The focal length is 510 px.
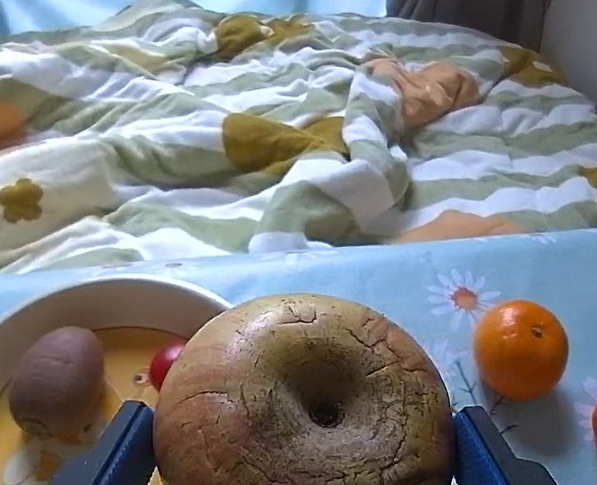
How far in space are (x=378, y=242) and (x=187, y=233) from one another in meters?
0.23

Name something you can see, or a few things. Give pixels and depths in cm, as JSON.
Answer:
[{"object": "cracked brown-green apple", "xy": [303, 440], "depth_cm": 9.2}, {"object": "kiwi", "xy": [57, 378], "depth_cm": 22.3}]

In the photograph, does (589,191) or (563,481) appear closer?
(563,481)

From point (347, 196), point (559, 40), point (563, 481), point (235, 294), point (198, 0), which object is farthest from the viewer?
point (198, 0)

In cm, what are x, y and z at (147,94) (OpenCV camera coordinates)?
(-25.2, -25.1, 80.0)

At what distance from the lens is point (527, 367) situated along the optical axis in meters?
0.25

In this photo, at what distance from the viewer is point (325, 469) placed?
0.288ft

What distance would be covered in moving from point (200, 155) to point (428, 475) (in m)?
0.64

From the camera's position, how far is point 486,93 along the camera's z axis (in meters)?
0.93

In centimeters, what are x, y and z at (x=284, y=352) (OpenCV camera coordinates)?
(-0.3, 2.3, 10.3)

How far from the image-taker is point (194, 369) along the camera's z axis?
0.10 meters

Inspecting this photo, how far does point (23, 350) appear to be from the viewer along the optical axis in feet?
0.85

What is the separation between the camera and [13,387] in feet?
0.72

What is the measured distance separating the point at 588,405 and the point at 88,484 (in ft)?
0.96

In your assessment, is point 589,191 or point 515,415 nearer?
point 515,415

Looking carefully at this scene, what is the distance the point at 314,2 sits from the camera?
4.603 feet

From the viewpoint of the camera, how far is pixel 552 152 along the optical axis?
2.582ft

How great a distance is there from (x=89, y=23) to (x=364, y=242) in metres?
1.17
